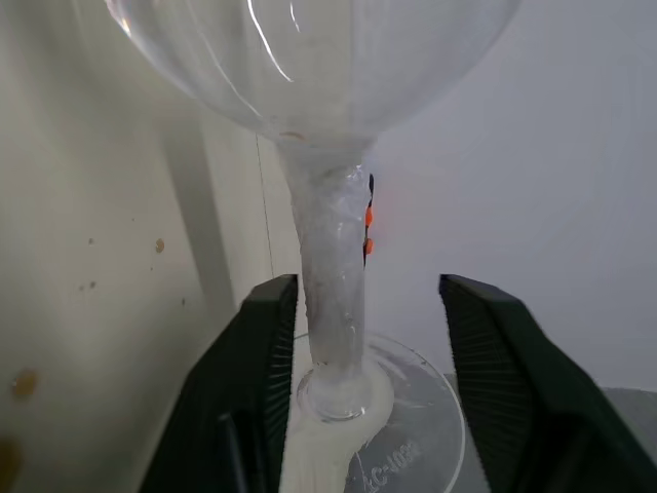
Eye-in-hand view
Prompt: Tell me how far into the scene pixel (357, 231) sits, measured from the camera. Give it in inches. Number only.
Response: 3.7

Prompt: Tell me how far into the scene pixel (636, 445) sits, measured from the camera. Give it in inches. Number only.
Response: 2.4

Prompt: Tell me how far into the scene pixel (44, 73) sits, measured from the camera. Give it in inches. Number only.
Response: 3.0

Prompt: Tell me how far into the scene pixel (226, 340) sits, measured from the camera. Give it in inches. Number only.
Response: 2.8

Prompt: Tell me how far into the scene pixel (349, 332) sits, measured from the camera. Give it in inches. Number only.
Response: 4.2

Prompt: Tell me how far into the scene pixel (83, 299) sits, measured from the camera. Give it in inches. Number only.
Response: 3.3

